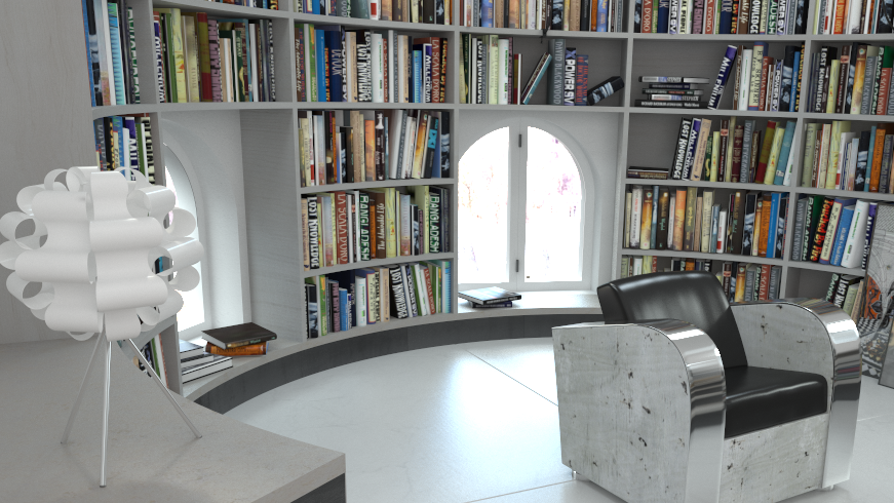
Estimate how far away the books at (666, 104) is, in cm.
503.3
